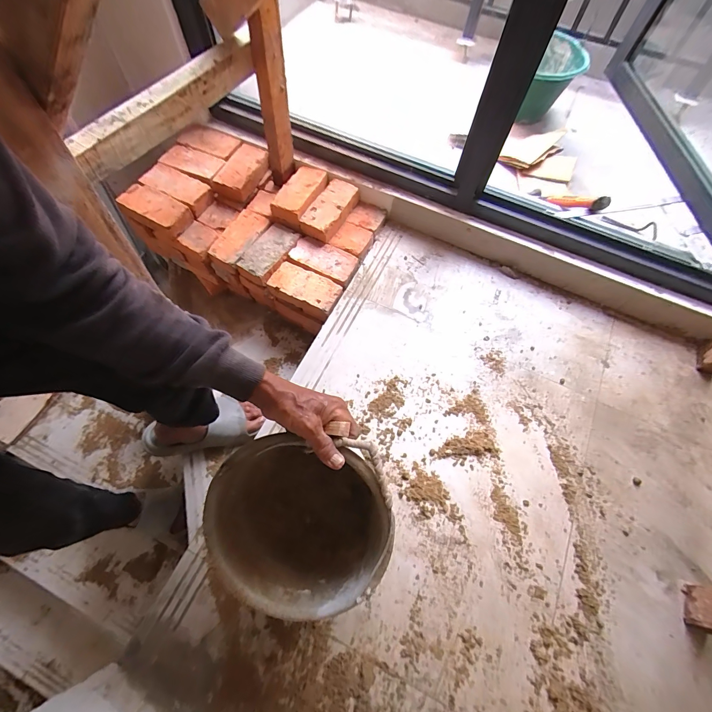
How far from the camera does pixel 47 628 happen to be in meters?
1.055

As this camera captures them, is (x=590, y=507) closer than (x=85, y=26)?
No

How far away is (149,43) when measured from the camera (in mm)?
769

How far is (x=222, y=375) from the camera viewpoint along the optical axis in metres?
0.380

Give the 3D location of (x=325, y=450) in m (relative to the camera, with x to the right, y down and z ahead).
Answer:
(-0.037, 0.112, 0.410)

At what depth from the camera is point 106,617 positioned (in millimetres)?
937

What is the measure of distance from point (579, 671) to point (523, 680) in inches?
3.57

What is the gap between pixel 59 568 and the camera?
97.2 cm

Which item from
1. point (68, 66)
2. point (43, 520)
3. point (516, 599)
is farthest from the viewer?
point (516, 599)

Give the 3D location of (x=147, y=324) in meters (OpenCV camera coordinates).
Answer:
(-0.202, -0.031, 0.335)

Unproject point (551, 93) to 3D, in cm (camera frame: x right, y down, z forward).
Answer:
(57.9, -77.9, 102.5)

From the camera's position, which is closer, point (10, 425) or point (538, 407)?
point (538, 407)

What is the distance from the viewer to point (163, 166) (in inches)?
33.73

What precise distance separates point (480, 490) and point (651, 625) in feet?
1.064

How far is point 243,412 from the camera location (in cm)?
80.0

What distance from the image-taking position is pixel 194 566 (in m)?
0.580

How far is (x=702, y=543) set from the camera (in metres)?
0.617

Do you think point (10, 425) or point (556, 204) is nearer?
point (556, 204)

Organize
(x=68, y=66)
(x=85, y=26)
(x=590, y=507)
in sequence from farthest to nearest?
(x=590, y=507) > (x=68, y=66) > (x=85, y=26)

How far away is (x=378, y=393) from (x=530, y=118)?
3.553ft

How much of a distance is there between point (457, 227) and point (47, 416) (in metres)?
1.217

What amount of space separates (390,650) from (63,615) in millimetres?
1155

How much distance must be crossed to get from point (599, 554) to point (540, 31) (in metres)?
0.805
